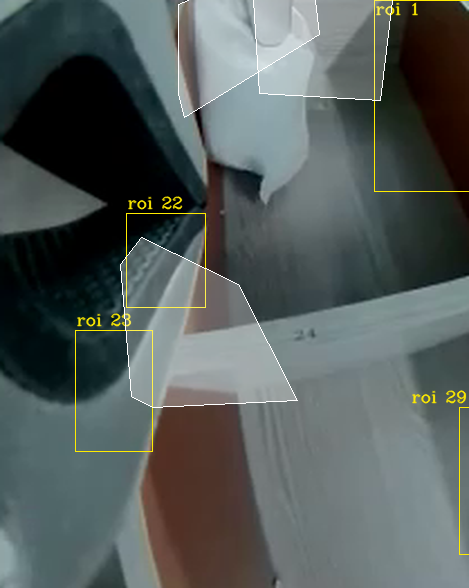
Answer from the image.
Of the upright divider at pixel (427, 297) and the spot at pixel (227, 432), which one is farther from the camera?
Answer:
The spot at pixel (227, 432).
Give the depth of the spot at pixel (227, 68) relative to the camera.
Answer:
About 0.199 meters.
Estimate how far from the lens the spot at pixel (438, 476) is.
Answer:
About 0.181 meters.
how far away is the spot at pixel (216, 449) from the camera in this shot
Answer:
About 0.174 meters.
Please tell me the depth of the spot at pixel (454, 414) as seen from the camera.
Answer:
About 0.188 meters.
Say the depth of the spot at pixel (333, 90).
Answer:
About 0.297 meters.
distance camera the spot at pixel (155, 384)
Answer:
About 0.092 meters.
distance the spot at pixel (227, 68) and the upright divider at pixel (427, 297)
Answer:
About 0.194 meters.
